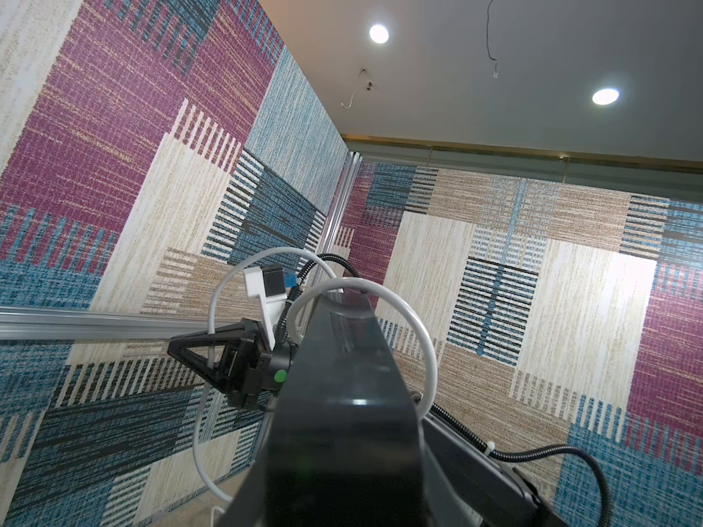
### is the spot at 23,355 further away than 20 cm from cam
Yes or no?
Yes.

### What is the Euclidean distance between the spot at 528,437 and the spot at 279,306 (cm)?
67.0 cm.

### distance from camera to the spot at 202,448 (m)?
0.706 m.

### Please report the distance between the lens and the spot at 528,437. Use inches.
26.7 in.

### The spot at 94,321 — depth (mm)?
394 mm.

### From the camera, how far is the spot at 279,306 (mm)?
331 mm.

